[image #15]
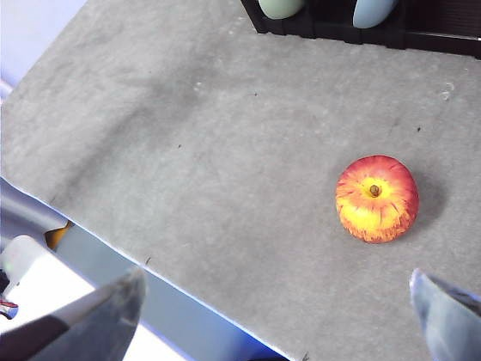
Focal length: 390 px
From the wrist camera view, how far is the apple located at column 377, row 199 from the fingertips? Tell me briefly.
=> The distance separating the apple located at column 377, row 199 from the fingertips is 194 millimetres.
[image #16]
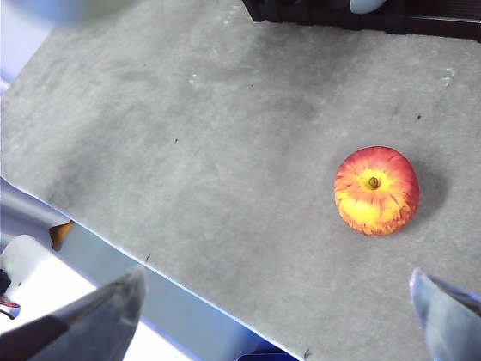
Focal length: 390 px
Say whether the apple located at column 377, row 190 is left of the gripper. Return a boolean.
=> False
